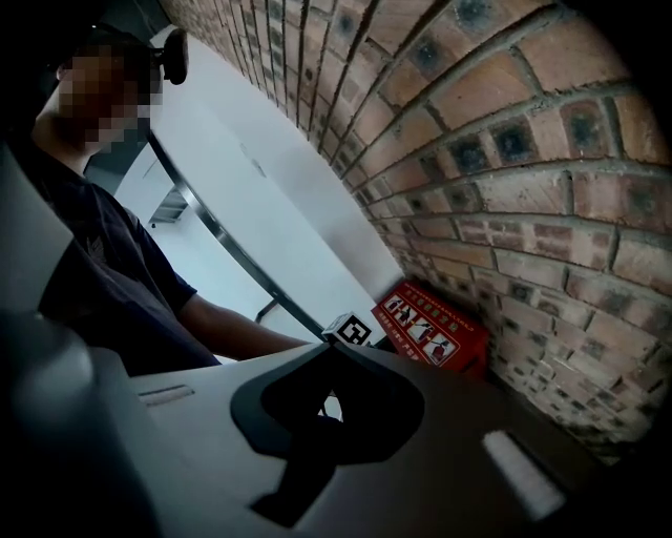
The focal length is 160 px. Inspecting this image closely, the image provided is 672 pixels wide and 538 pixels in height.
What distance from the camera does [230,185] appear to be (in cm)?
60.2

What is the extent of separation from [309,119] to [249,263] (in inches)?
24.65

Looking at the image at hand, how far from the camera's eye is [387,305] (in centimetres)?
57.3

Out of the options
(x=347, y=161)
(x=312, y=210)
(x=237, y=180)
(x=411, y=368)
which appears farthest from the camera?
(x=237, y=180)

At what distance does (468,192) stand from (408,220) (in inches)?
7.39

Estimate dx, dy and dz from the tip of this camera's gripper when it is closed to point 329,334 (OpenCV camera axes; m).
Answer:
(-0.004, 0.085, 0.196)

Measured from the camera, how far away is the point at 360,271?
0.635 m

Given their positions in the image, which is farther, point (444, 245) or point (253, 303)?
point (253, 303)

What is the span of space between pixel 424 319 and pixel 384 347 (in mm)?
680

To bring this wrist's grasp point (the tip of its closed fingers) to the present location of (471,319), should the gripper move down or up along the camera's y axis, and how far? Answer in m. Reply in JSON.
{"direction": "down", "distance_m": 0.080}

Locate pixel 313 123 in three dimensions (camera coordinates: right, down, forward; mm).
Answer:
(-61, -406, 362)

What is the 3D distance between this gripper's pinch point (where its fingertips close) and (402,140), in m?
0.301

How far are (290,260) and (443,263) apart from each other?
0.622 meters

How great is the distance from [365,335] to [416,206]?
11.32 inches

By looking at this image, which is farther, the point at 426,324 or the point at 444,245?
the point at 426,324

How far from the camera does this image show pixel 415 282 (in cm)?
61.6

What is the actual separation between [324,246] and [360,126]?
1.789ft

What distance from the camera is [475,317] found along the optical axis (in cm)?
36.5

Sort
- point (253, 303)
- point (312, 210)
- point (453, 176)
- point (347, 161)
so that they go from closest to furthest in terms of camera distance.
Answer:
1. point (453, 176)
2. point (347, 161)
3. point (312, 210)
4. point (253, 303)

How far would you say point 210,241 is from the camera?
318.3 centimetres

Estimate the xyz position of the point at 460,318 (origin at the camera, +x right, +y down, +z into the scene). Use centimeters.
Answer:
(31.9, 13.6, 33.1)

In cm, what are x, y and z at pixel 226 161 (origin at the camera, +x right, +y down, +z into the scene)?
(-49.6, -47.8, 56.7)

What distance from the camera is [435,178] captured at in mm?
214

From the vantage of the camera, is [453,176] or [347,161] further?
[347,161]

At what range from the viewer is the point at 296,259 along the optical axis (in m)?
0.748

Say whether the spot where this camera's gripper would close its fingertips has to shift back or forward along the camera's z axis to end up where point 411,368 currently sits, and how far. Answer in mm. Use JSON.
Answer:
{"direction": "back", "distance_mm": 39}

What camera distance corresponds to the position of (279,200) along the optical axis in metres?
0.667
